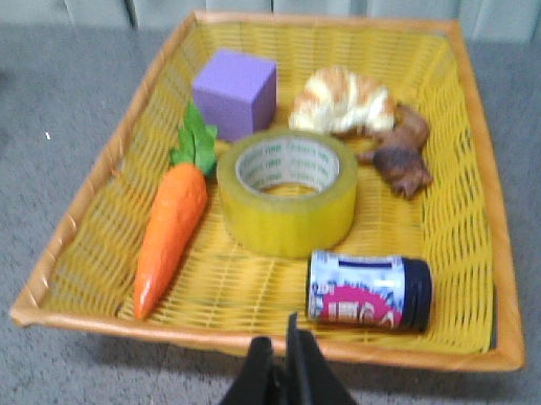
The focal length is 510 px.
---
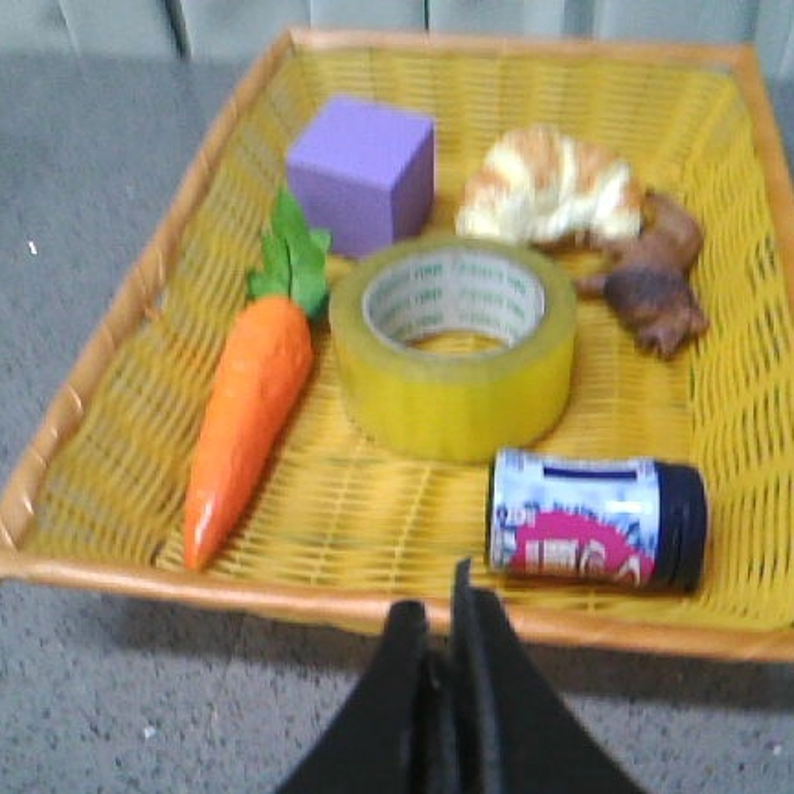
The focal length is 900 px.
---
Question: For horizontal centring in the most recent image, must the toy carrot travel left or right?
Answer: right

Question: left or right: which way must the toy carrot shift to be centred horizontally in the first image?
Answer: right

